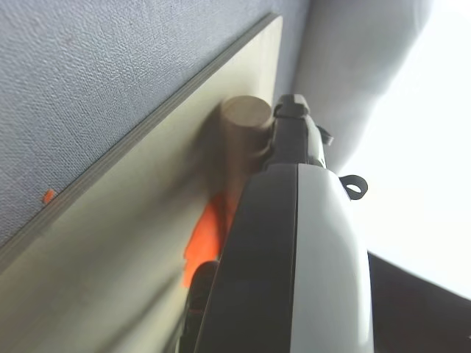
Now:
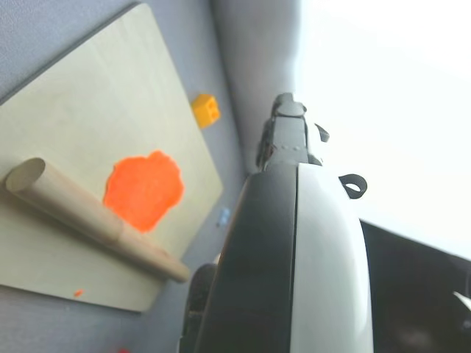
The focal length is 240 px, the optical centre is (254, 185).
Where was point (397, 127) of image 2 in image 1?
[455, 179]
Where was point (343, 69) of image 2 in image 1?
[425, 119]
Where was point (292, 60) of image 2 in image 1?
[377, 102]
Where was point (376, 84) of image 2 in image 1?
[453, 138]
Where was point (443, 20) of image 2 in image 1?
out of view
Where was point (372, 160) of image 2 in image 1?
[414, 205]
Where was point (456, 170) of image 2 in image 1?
out of view
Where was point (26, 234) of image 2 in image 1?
[111, 314]
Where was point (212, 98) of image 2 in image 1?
hidden
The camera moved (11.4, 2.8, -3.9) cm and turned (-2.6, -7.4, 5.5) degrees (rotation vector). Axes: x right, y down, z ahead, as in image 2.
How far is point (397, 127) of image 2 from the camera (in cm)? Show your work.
Match in image 1: (455, 179)
Lens distortion: too large to triangulate
Estimated depth ≈ 31.1 cm
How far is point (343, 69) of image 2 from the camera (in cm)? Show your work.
Match in image 1: (425, 119)
Lens distortion: small
Corrected for the turn = (425, 119) rotated by (2.6, 7.4, -5.5) degrees = (471, 79)
Disparity in x = 471 − 343 = 128 px
Pixels from centre = 471 − 254 = 217 px
Depth = (focal length × move right − pixels from centre × move ahead) ÷ disparity = (240 × 11.4 − 217 × (-3.9)) ÷ 128 = (2736 − (-846.3)) ÷ 128 = 3582.3 ÷ 128 = 28.0 cm
